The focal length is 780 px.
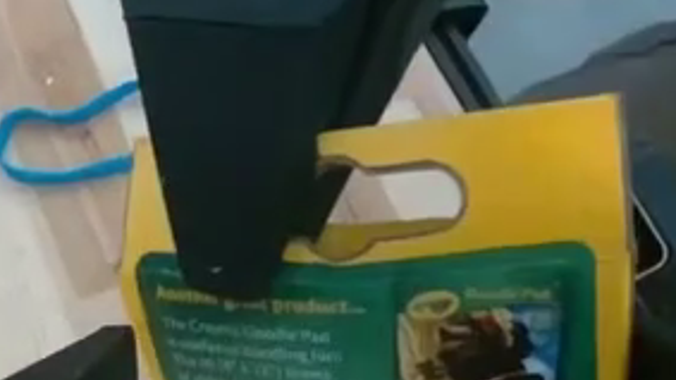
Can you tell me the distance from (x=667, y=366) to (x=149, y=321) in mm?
68

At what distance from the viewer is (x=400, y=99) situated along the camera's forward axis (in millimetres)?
331

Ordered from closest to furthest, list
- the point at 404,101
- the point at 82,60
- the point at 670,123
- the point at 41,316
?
the point at 41,316, the point at 82,60, the point at 404,101, the point at 670,123

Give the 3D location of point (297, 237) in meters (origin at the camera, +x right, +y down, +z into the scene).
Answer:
(-0.005, 0.006, 0.099)

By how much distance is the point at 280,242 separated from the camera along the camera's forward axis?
9.8cm

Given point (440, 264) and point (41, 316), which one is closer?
point (440, 264)

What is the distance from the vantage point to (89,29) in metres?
0.302

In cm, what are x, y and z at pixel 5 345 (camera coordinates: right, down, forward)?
(-10.5, 4.9, 23.8)

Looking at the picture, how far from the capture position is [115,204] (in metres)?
0.272

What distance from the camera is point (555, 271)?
0.300 feet

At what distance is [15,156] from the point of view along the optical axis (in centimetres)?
26.8

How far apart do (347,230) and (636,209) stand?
20.0 cm

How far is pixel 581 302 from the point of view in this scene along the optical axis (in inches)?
3.64

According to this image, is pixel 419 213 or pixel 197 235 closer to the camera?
pixel 197 235

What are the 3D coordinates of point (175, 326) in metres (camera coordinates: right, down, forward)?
(-0.022, 0.019, 0.105)

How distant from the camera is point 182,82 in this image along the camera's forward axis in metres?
0.095

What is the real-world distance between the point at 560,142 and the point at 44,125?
228 millimetres

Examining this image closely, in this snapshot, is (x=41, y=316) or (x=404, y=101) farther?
(x=404, y=101)

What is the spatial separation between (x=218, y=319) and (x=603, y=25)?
5.798 feet

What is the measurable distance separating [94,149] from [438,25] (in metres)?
0.166

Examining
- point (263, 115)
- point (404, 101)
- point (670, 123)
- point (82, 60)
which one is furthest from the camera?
point (670, 123)

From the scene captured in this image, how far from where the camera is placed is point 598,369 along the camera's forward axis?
3.77 inches

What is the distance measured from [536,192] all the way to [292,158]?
2.9 cm
